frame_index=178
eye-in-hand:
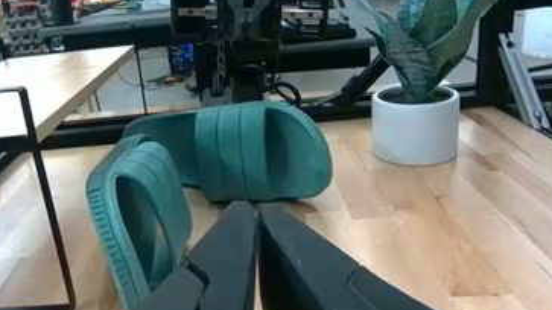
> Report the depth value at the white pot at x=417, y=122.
About 21.6 inches
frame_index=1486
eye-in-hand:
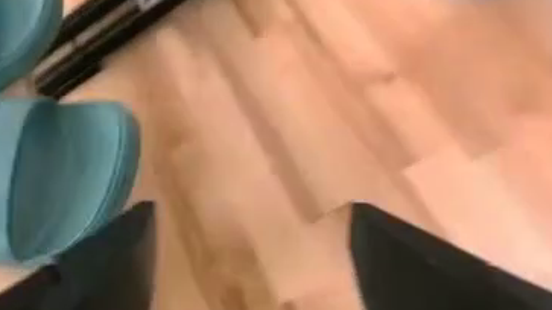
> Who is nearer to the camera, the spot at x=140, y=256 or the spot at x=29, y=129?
The spot at x=140, y=256
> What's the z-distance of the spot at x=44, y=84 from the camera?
About 20.6 inches
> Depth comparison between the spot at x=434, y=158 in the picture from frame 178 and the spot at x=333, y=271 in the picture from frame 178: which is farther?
The spot at x=434, y=158 in the picture from frame 178
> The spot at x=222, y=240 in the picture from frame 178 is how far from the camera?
About 3.3 inches
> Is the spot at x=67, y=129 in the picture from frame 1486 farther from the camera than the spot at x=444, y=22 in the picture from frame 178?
No
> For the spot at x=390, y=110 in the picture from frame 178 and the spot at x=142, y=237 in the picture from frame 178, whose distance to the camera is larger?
The spot at x=390, y=110 in the picture from frame 178
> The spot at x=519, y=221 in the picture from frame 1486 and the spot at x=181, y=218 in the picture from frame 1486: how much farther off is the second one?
About 3.0 inches
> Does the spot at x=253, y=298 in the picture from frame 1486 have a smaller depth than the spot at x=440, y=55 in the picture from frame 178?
Yes
